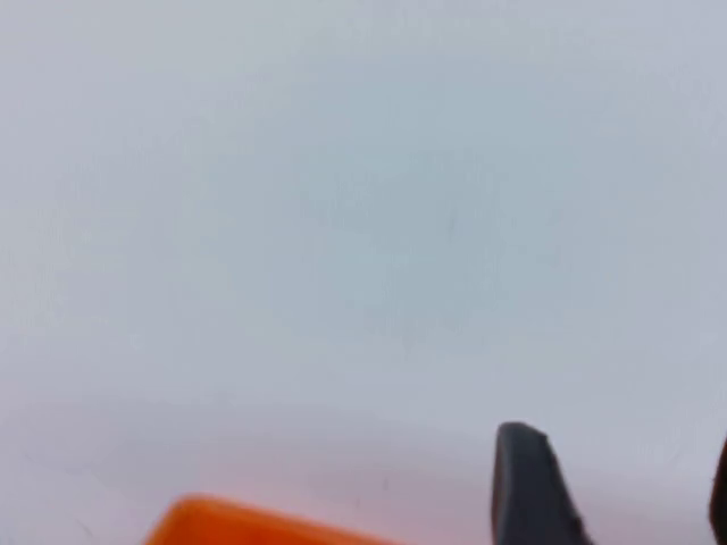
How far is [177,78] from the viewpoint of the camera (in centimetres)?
29.3

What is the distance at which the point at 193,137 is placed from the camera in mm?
299

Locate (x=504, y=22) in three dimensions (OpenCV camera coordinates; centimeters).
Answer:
(5.5, -10.2, 26.8)

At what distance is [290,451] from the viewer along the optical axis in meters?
0.326

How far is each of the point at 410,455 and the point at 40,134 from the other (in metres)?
0.221

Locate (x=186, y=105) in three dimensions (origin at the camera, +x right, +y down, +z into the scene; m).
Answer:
(-0.074, -0.078, 0.295)

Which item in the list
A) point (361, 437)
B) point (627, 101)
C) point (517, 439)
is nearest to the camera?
point (517, 439)

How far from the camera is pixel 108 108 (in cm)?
30.1

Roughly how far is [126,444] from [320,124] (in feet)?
0.593

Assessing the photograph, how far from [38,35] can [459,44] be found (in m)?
0.180

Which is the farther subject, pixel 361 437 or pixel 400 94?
pixel 361 437

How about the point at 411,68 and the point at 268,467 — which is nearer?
the point at 411,68

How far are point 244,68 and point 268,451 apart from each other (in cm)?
17.4

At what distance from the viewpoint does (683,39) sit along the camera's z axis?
0.258 meters

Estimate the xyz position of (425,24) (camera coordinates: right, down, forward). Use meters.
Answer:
(0.025, -0.103, 0.272)

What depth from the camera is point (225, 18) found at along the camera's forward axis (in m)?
0.284

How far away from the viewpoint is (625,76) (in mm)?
265

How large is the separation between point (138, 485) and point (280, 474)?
0.239 ft

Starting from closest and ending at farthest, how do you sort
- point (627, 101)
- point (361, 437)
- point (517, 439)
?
1. point (517, 439)
2. point (627, 101)
3. point (361, 437)

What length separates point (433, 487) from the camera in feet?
1.051

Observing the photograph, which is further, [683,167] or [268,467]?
[268,467]

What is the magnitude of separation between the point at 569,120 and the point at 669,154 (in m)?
0.040

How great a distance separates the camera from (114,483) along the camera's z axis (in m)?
0.341
